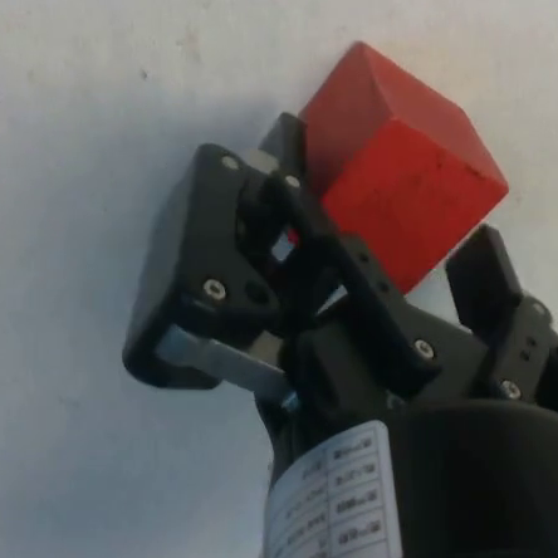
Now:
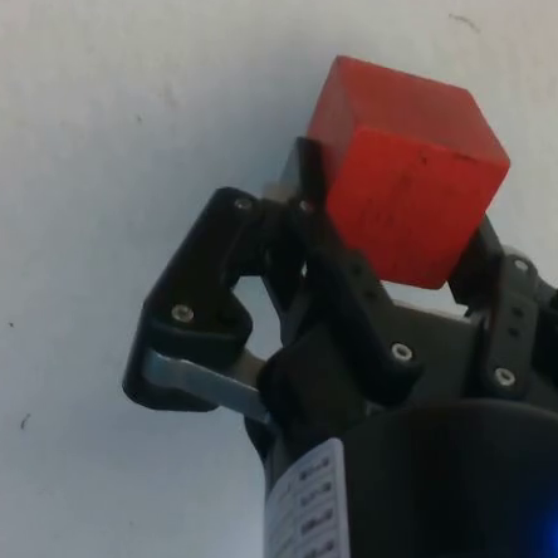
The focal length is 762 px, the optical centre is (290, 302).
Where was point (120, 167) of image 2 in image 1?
[108, 144]
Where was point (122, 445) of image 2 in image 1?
[68, 506]
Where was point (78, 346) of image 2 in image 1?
[22, 383]
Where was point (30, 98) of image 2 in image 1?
out of view
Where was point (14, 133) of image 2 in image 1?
out of view
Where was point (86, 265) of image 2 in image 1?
[44, 278]
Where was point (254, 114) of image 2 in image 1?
[308, 81]
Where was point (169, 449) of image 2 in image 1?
[128, 510]
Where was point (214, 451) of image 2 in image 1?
[186, 512]
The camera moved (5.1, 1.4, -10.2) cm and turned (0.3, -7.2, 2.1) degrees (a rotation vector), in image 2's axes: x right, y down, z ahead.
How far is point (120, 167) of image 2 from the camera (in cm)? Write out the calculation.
Match in image 1: (108, 144)
Lens distortion: small
Without the rotation = (108, 144) rotated by (-0.3, 7.2, -2.1) degrees = (201, 156)
Shift in x = 201 − 120 = 81 px
Pixels from centre = 201 − 290 = -89 px
Depth = (focal length × move right − pixels from centre × move ahead) / shift = (762 × 5.1 − (-89) × (-10.2)) / 81 = (3886.2 − 907.8) / 81 = 2978.4 / 81 = 36.8 cm
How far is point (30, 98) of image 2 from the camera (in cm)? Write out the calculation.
Match in image 1: out of view, so can't triangulate
Estimated depth ≈ 33.6 cm
